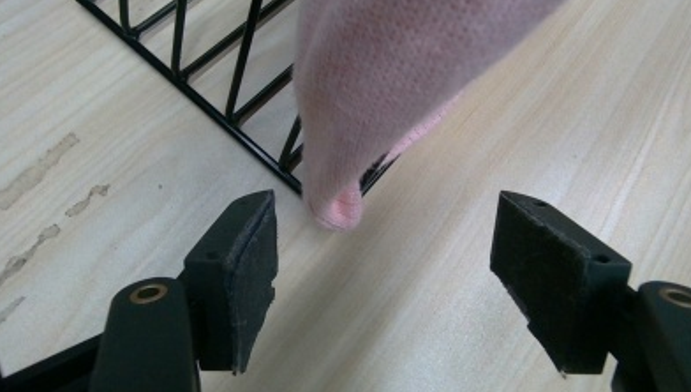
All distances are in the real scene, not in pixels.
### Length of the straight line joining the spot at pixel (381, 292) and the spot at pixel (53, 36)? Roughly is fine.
19 centimeters

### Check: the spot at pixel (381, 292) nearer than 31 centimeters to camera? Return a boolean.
true

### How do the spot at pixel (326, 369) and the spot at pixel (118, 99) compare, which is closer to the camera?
the spot at pixel (326, 369)

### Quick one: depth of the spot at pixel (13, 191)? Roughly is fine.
16 centimeters

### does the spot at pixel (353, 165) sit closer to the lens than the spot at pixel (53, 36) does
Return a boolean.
true

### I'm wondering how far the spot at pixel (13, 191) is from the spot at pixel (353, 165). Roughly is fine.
15 centimeters

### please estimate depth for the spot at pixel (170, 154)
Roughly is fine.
17 centimeters

